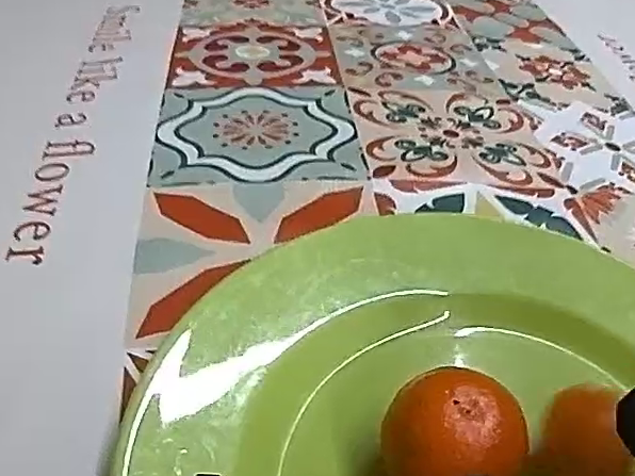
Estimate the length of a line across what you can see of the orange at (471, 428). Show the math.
Real span ≈ 3.9 cm
Edge pixels: (382, 457), (521, 413)
Span in the image = √((521 − 382)² + (457 − 413)²) = 146 px
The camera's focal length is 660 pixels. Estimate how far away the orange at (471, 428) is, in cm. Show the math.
Depth = focal length × real span / span in the image = 660 × 3.9 / 146 = 17.6 cm
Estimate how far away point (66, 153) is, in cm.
28.5
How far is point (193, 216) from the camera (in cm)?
26.1
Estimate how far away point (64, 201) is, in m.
0.262
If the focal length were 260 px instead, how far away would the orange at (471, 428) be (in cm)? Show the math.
Depth = focal length × real span / span in the image = 260 × 3.9 / 146 = 6.9 cm
